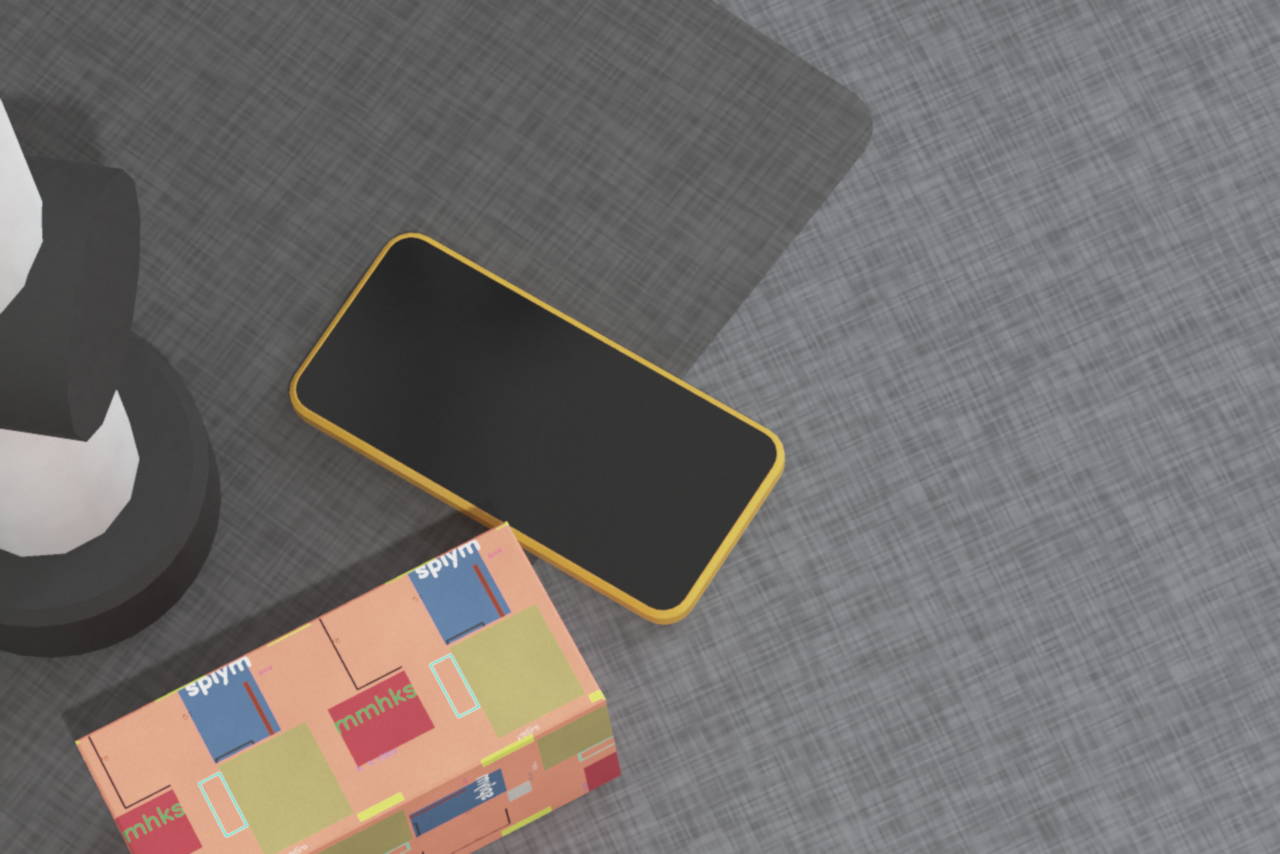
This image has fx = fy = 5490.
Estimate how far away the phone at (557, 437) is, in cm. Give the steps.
Actual size ~ 14.3 cm
Edges: (339, 311), (737, 541)
Size in pixels = sqrt((737 - 339)**2 + (541 - 311)**2) = 460 px
Depth = focal length * actual size / size in pixels = 5490 * 14.3 / 460 = 170.7 cm
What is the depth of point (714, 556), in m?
1.628
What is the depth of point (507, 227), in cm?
168.1
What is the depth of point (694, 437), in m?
1.642
